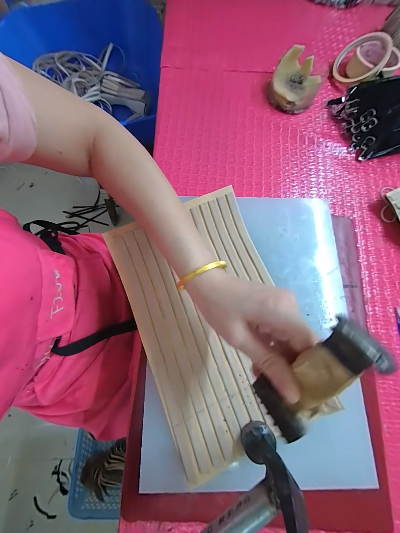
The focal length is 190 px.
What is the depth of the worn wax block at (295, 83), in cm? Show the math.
Edges: (304, 45), (274, 107)
Physical span ≈ 13.1 cm
Span in the image = √((304 - 274)² + (107 - 45)²) = 69 px
Distance from the camera = focal length × physical span / span in the image = 190 × 13.1 / 69 = 36.1 cm
